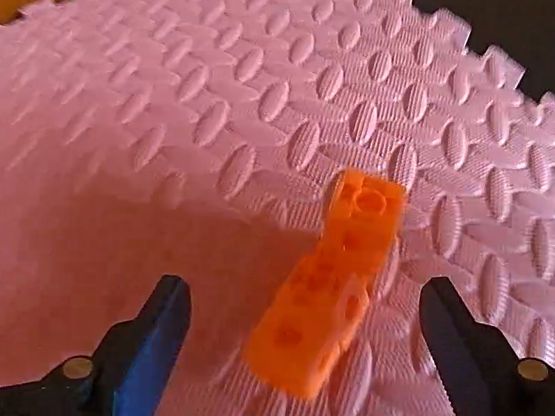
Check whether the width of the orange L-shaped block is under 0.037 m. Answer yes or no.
yes
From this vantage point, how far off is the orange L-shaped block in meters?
0.117 m
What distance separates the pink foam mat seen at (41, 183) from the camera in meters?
0.167 m
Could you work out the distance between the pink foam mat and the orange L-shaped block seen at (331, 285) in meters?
0.137 m
